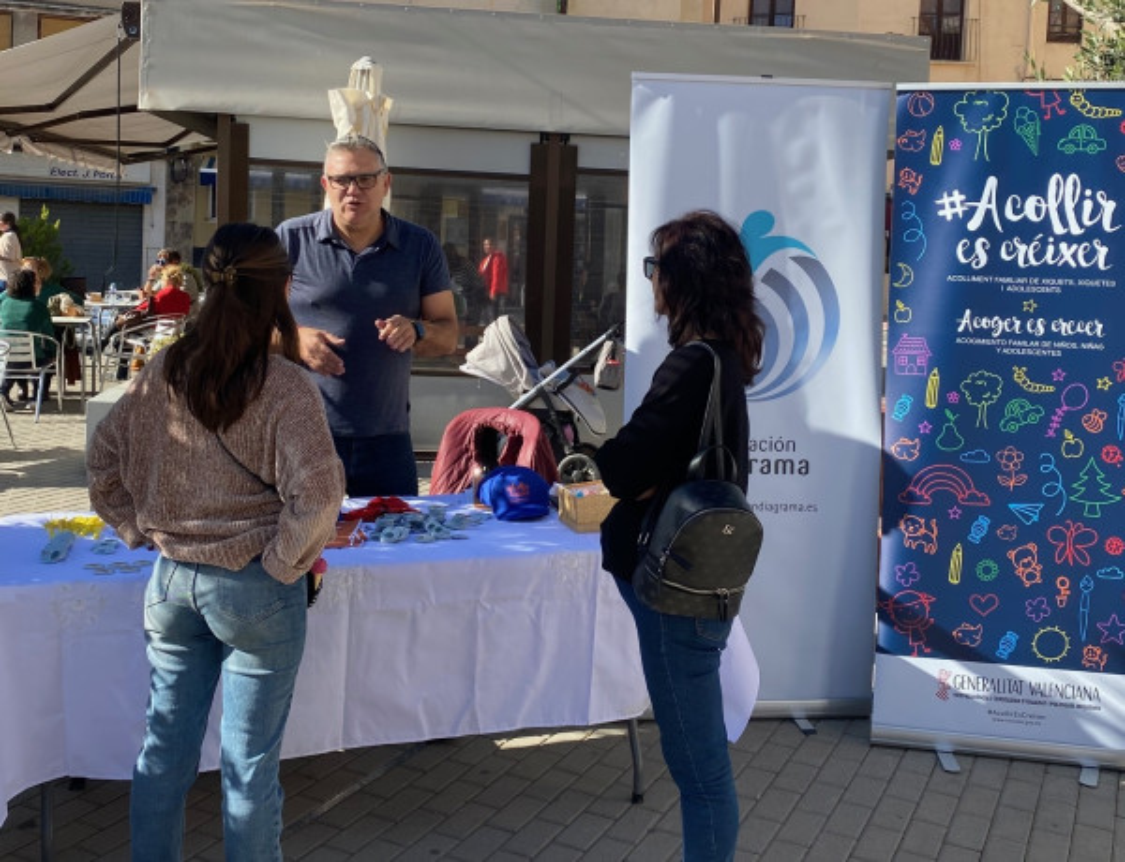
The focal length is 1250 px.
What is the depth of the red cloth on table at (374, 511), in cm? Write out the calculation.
Edges: (339, 518), (408, 502)
Real span: about 21.4 cm
Apparent span = sqrt((408 - 339)^2 + (518 - 502)^2) = 71 px
Depth = focal length * real span / apparent span = 1250 * 21.4 / 71 = 376.8 cm
